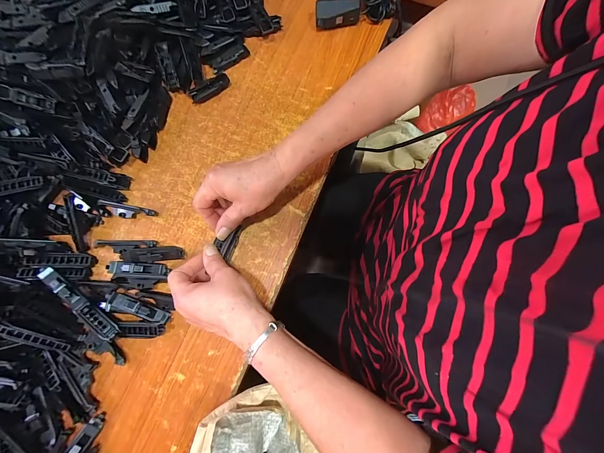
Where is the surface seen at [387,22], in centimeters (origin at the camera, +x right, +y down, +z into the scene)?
(14.0, -33.7, 44.4)

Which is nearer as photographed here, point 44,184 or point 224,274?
point 224,274

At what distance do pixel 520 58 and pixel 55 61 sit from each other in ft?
1.783

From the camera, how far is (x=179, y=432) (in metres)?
0.324

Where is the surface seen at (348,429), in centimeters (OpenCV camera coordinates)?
(4.0, 17.5, 23.2)

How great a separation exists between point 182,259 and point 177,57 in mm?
318

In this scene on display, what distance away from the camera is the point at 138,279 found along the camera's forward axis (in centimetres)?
34.8

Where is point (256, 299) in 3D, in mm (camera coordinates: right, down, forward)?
(-49, 78, 286)

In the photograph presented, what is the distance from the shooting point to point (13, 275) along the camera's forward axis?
1.133 ft

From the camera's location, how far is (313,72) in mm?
430

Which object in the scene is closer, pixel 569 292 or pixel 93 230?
pixel 569 292

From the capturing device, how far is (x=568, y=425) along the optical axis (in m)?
0.129

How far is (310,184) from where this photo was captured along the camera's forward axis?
394mm

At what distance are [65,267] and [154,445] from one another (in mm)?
249

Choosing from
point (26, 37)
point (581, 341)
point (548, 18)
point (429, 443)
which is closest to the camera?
point (581, 341)

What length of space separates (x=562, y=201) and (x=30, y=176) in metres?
0.561

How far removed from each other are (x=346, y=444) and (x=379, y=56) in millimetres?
375

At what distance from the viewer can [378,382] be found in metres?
0.387

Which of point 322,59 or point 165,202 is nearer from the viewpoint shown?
point 165,202

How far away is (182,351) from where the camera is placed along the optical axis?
34.8 centimetres

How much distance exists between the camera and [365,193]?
1.602ft

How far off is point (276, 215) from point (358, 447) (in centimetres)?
26.8

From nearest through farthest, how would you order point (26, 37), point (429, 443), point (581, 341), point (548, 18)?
point (581, 341)
point (548, 18)
point (429, 443)
point (26, 37)
